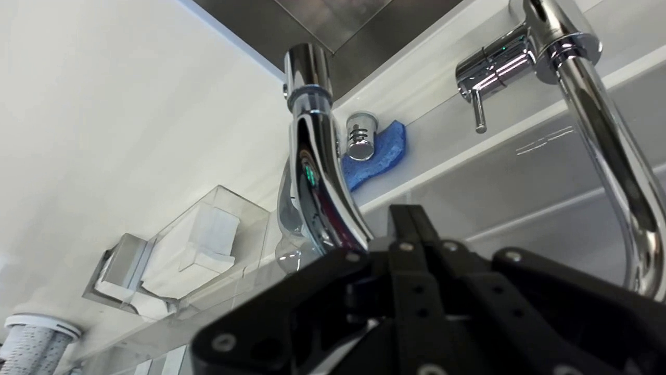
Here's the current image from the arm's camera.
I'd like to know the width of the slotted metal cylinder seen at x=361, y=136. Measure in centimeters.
Approx. 3.9 centimeters
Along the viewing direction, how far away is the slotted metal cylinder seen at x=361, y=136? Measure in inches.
Approx. 20.4 inches
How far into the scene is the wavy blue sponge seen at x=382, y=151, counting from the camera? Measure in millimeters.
Approx. 521 millimeters
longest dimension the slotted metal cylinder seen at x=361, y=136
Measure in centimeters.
Approx. 7.0 centimeters
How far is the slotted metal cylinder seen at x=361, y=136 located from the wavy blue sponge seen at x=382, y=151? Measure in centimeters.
Approx. 3.5 centimeters
